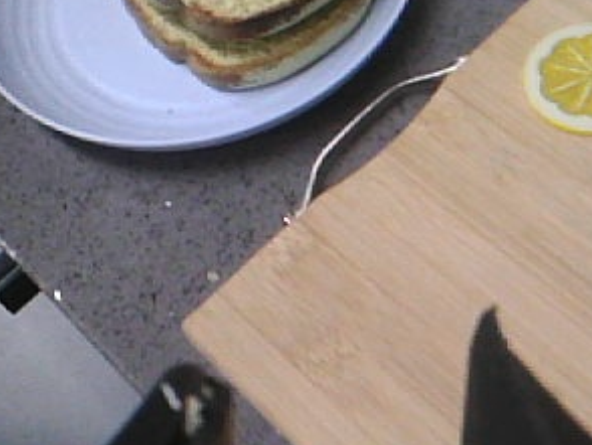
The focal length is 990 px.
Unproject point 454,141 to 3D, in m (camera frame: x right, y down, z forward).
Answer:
(0.067, -0.034, 0.416)

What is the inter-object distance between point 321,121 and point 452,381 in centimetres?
14.1

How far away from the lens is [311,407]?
374 millimetres

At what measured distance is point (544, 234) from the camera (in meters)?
0.39

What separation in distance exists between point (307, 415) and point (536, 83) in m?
0.17

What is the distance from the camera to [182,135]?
17.48 inches

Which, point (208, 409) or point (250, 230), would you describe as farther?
point (250, 230)

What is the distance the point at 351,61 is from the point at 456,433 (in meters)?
0.17

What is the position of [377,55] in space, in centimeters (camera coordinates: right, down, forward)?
(3.9, -7.9, 46.4)

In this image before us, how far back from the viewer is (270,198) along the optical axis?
43.9 cm

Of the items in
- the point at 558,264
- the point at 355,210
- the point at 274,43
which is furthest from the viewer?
the point at 274,43

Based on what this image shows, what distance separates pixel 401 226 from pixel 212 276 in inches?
3.33

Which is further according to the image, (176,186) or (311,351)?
(176,186)

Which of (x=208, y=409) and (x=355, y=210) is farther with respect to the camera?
(x=355, y=210)

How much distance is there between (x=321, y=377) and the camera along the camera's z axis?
1.241 feet

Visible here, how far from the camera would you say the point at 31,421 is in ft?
4.20

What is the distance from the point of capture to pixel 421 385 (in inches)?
14.58

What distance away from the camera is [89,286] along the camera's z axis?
432 mm

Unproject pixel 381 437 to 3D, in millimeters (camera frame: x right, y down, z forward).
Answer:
(31, 78, 364)

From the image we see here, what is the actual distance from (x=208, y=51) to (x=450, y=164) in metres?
0.12

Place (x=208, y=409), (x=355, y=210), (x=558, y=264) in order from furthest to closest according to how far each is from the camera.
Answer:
(x=355, y=210)
(x=558, y=264)
(x=208, y=409)

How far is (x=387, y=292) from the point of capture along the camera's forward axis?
0.39 m

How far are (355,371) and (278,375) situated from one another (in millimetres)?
29
